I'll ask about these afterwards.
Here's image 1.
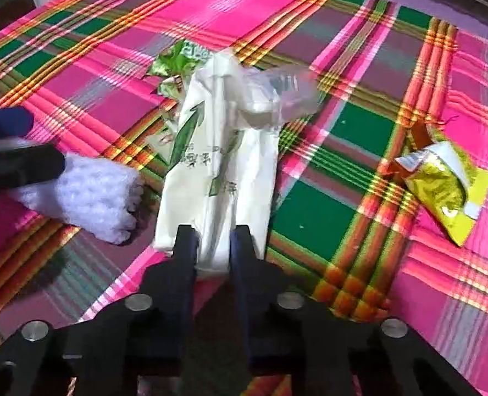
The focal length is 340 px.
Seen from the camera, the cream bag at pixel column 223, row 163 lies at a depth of 4.6 inches.
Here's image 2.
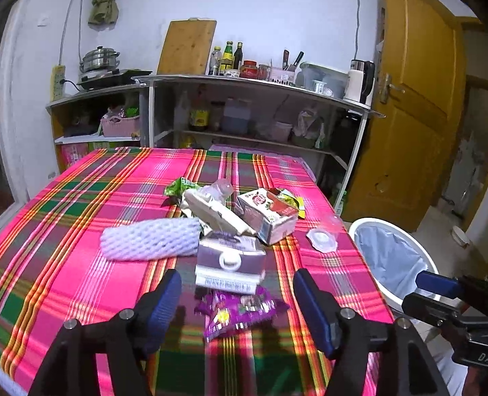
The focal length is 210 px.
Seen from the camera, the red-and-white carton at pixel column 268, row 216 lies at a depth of 10.1 inches.
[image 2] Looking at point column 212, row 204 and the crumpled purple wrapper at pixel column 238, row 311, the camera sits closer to the crumpled purple wrapper at pixel column 238, row 311.
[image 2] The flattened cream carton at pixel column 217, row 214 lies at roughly 8.7 inches from the camera.
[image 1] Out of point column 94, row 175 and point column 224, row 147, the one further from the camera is point column 94, row 175.
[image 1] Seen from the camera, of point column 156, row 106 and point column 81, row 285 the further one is point column 156, row 106.
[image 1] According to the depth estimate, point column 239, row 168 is 4.7 inches from the camera.
